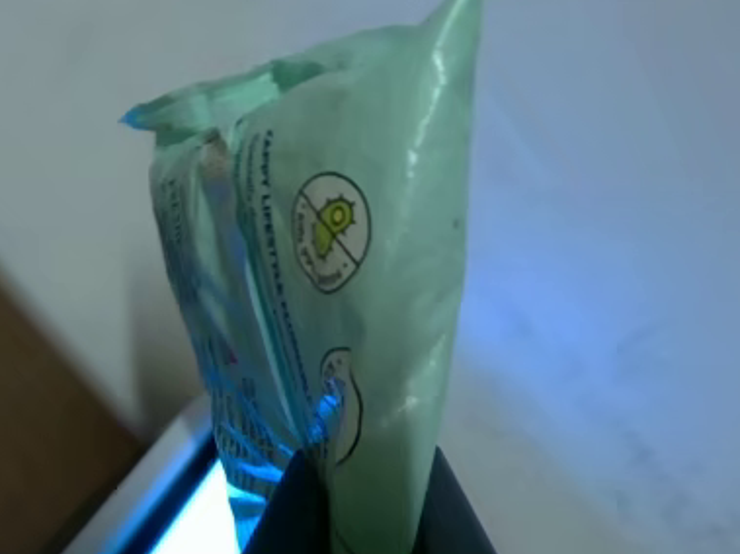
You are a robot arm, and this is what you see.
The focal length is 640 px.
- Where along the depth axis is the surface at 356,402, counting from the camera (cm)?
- Maybe 7.2 cm.
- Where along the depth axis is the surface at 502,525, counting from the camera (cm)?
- Maybe 21.3 cm.
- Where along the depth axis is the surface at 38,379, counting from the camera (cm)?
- Maybe 21.8 cm.
